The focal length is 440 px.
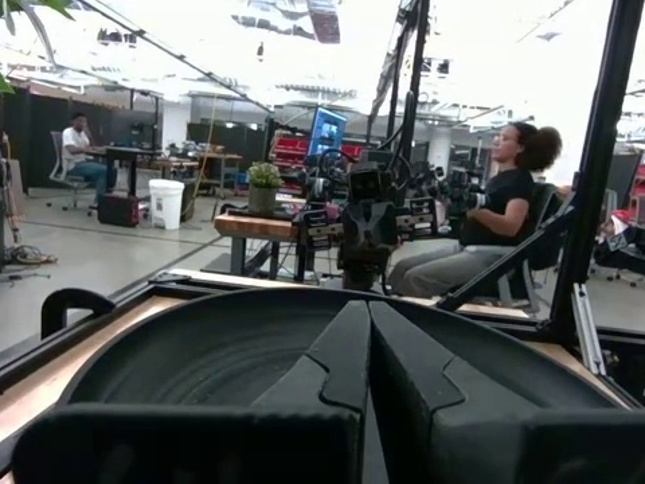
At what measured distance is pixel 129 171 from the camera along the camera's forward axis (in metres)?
4.433

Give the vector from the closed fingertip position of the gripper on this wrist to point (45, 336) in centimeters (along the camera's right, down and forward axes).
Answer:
(-38.5, 10.7, 47.7)

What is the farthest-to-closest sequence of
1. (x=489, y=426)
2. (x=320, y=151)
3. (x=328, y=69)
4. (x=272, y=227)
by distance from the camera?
(x=328, y=69)
(x=320, y=151)
(x=272, y=227)
(x=489, y=426)

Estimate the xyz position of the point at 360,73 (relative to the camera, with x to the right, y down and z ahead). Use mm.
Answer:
(393, -1723, 4445)

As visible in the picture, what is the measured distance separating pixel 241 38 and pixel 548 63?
303.1 cm

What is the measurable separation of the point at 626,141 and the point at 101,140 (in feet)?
17.682

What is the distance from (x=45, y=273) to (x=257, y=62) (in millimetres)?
2794

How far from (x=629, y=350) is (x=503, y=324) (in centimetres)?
21.3

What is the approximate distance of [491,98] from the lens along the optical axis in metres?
4.414

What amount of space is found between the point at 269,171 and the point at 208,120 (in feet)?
10.618

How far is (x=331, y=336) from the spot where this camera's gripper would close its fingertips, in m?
0.030

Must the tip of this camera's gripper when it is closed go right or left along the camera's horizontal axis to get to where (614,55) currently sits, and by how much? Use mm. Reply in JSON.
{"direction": "right", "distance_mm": 459}

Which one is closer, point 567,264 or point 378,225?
point 378,225

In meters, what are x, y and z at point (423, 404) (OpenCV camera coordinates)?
(0.014, 0.023, 0.061)

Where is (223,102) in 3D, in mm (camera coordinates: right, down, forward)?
(-1072, -1512, 4758)

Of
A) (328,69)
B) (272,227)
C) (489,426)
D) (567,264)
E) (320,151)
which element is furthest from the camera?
(328,69)

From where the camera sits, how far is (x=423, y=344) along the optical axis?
0.078m

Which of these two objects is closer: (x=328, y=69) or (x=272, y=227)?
(x=272, y=227)

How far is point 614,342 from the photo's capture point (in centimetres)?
72.3

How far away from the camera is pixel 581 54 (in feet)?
12.915

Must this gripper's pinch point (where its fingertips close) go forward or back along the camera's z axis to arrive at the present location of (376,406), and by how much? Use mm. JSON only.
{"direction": "back", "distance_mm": 21}

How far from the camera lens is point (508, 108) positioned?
4419 mm

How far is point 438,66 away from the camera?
4428 millimetres

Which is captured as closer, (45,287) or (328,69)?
(45,287)

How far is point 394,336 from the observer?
0.267 ft

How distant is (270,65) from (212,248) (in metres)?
1.973

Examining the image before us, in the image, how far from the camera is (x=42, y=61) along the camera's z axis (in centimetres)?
447.2
